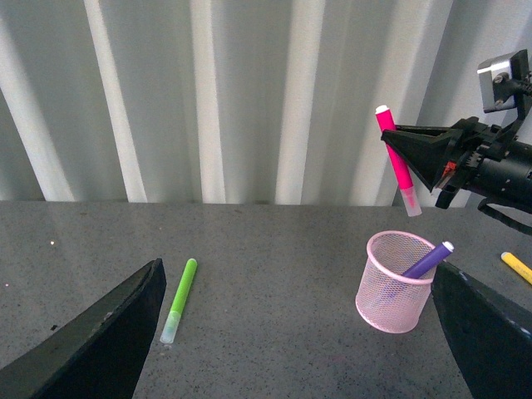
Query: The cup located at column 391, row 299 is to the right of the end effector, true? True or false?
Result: True.
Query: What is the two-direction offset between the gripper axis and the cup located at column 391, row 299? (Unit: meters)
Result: Move 0.135 meters right and 0.215 meters down.
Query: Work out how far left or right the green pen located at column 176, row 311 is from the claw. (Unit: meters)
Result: Around 0.119 meters left.
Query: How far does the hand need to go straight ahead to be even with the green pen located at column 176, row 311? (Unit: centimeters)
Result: The green pen located at column 176, row 311: 21.2 centimeters.
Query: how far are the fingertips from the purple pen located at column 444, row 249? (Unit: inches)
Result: 12.9 inches away.
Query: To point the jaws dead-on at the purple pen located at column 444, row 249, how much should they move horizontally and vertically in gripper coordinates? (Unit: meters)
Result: Shift 0.190 meters right and 0.158 meters down.
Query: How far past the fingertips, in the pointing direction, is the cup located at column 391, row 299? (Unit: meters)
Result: That'd be 0.196 meters.
